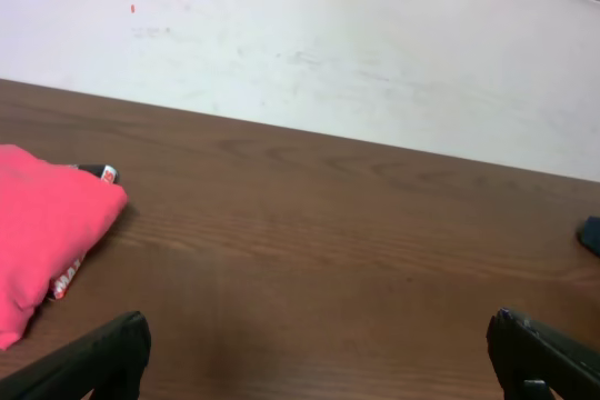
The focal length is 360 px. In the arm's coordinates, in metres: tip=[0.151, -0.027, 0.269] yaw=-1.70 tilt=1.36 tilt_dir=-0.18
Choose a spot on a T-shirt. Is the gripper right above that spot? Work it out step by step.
T-shirt: at (18, 240)
Where the gripper would land: below the image
Error right in the image ≈ -0.232 m
Error up in the image ≈ 0.180 m
Image right, in the arm's axes = (cos(yaw), sin(yaw)) = (cos(-1.70), sin(-1.70)) = (-0.129, -0.992)
Image up, in the arm's axes = (-sin(yaw), cos(yaw)) = (0.992, -0.129)
Move = error right × image right + error up × image up = -0.232 × (-0.129, -0.992) + 0.180 × (0.992, -0.129) = (0.208, 0.207) m
New position = tip + move = (0.151, -0.027) + (0.208, 0.207) = (0.359, 0.180) m
Distance to move = √(0.208² + 0.207²) = 0.293 m
Lined up (within 0.02 m)? 0.293 ≥ 0.02, so no
